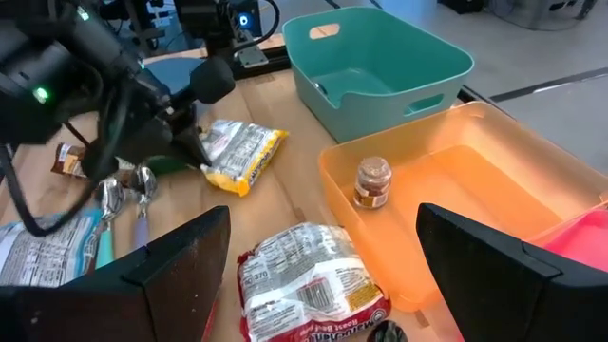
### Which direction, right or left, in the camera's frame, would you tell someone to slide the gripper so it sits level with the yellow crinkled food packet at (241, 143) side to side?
Left

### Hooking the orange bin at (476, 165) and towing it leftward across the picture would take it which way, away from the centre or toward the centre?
Toward the centre

